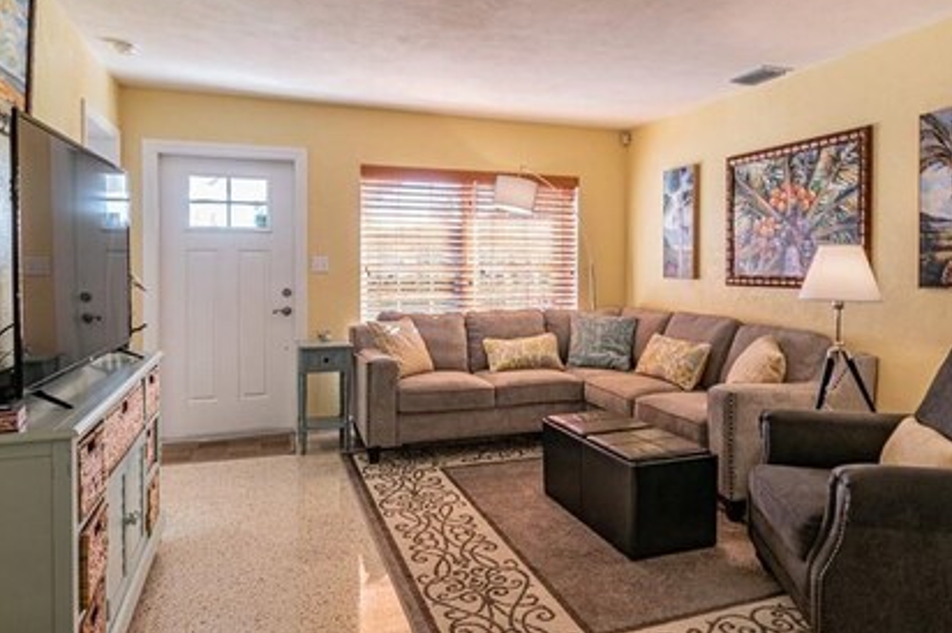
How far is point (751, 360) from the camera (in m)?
3.484
